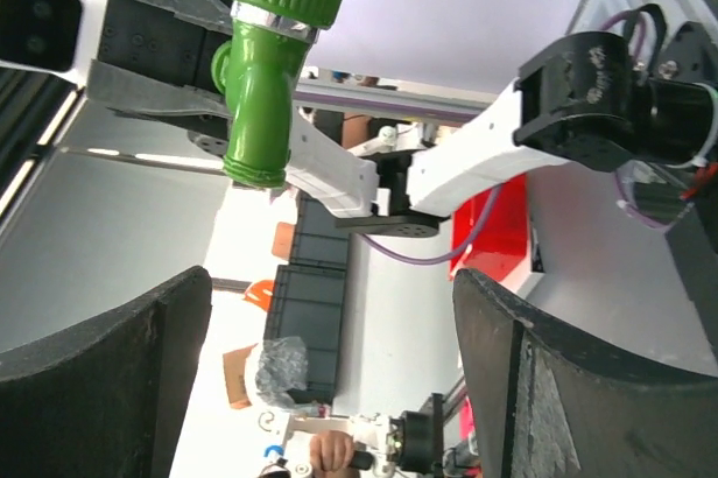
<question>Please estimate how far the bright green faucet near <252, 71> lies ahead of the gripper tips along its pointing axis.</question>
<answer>8.1 cm.</answer>
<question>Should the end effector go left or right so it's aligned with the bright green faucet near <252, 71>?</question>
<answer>Left.</answer>
